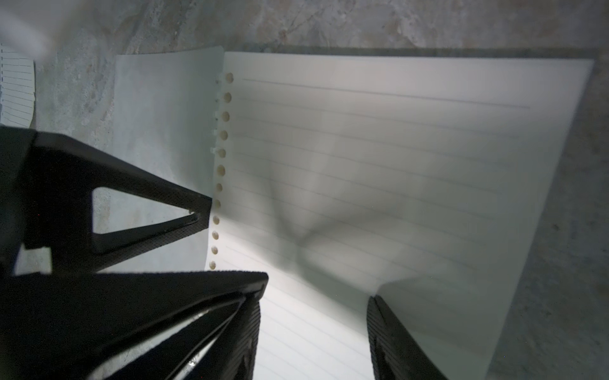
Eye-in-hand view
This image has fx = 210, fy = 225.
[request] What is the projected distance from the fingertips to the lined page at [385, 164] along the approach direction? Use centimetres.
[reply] 3 centimeters.
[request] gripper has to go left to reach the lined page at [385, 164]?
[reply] No.
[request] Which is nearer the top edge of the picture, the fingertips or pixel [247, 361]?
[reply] The fingertips.
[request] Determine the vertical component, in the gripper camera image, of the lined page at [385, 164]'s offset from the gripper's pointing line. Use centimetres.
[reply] Up 5 centimeters.
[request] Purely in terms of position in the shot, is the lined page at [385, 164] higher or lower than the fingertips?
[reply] Higher.
